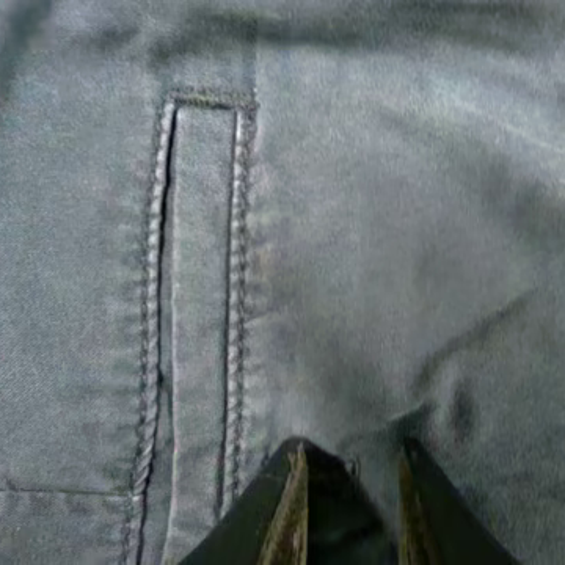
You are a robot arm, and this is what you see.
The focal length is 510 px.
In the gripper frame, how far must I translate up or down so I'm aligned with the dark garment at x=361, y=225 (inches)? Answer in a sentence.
Seen from the wrist camera, the dark garment sits off the gripper axis vertically, at 1.5 inches up.
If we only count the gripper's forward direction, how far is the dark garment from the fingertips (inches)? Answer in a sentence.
Measured along the approach axis, the fingertips are short of the dark garment by 1.1 inches.
